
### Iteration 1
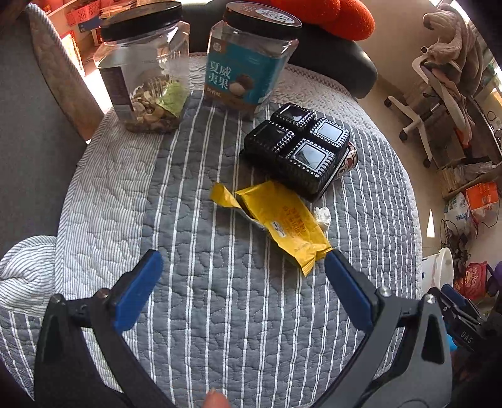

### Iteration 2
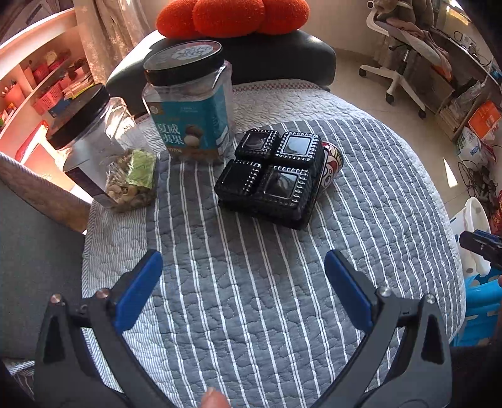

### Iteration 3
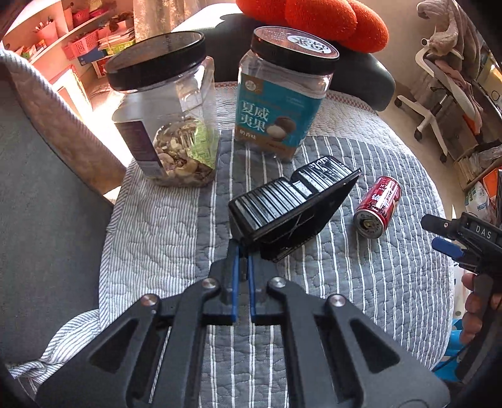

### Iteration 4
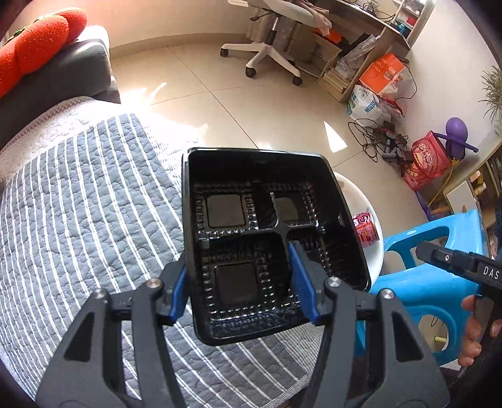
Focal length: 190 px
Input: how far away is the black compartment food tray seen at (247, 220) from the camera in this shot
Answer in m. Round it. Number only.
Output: 0.12
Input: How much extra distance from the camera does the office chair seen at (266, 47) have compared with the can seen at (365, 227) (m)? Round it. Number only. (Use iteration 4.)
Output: 0.73
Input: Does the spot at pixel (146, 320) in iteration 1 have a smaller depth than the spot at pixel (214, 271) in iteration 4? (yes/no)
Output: no
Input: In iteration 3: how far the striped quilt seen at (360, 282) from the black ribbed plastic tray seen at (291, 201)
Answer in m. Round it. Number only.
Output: 0.19
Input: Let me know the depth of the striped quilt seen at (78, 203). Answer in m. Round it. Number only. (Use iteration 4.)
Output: 0.19
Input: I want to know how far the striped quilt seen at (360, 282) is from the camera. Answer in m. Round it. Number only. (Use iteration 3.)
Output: 0.20
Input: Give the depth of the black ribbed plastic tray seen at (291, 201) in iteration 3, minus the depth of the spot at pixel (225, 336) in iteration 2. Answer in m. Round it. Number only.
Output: -0.06
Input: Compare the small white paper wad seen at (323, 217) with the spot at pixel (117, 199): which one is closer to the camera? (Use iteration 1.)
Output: spot at pixel (117, 199)
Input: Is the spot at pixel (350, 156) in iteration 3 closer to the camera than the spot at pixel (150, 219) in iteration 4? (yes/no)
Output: no
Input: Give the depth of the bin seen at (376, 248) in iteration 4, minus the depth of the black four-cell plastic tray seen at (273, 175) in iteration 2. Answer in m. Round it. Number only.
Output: 0.04
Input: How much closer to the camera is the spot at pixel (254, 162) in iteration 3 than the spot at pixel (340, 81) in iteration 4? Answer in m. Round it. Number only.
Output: 0.78
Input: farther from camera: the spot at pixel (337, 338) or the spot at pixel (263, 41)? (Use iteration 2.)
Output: spot at pixel (263, 41)
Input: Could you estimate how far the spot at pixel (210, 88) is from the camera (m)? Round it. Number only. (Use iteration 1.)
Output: 0.24
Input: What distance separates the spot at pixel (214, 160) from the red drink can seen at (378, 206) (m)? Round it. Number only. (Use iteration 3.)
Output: 0.21
